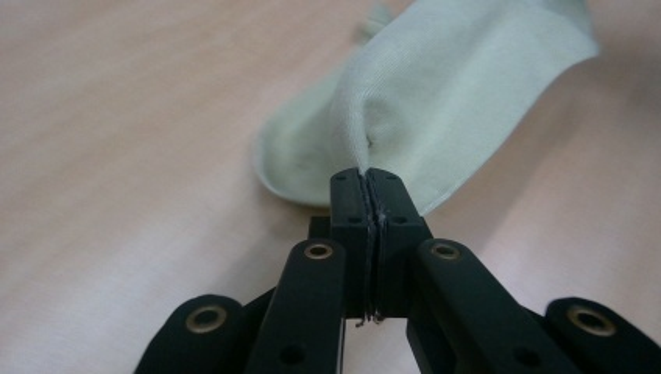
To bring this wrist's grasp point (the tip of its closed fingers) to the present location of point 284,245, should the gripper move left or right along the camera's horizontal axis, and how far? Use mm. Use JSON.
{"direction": "left", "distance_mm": 32}

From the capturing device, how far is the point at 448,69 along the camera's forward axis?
0.13 metres

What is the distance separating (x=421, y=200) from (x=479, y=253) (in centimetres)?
7.8

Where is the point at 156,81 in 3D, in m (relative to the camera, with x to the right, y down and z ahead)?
(-0.110, -0.067, 0.212)

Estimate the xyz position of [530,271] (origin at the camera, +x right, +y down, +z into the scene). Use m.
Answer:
(0.100, 0.042, 0.169)

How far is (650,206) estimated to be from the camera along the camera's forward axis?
0.20 meters

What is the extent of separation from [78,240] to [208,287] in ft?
0.22

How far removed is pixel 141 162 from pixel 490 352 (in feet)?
0.62

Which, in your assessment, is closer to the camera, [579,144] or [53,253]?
[53,253]

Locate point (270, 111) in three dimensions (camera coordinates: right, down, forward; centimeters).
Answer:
(-3.7, -4.7, 20.7)

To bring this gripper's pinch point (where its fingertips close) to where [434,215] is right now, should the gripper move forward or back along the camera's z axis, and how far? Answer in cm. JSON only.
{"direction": "forward", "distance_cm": 6.8}

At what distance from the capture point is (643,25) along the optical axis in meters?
0.28

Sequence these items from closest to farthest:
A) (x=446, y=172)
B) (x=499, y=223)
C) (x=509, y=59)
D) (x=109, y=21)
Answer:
(x=446, y=172) < (x=509, y=59) < (x=499, y=223) < (x=109, y=21)

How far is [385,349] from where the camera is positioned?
149 mm

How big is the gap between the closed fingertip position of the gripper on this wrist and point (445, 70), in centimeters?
6.4

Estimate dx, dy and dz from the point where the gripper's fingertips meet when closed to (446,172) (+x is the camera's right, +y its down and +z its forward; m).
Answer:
(0.031, -0.013, 0.004)

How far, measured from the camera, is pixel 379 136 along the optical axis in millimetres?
118

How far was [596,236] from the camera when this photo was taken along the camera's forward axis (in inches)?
7.21

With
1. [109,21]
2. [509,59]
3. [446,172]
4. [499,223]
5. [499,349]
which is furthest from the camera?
[109,21]

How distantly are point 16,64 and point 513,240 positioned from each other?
31.3 centimetres

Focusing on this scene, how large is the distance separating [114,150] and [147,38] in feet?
0.31

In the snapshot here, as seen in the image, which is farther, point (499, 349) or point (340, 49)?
point (340, 49)

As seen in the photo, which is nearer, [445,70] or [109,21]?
[445,70]

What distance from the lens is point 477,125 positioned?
0.407ft

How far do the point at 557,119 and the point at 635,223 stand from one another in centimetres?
7.7

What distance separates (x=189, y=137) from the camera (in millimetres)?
194

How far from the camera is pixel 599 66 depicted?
254 millimetres
